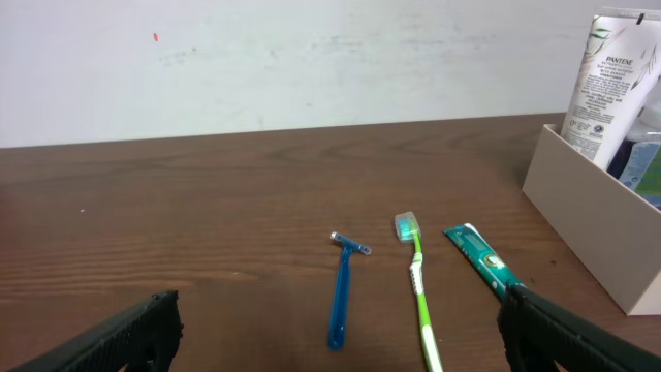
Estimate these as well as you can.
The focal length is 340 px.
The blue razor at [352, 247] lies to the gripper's right.
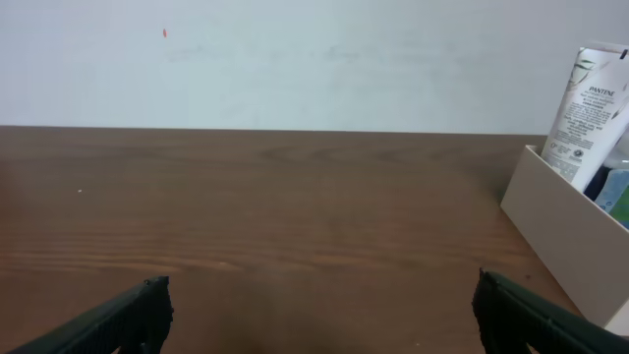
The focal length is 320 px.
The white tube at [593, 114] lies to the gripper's right.
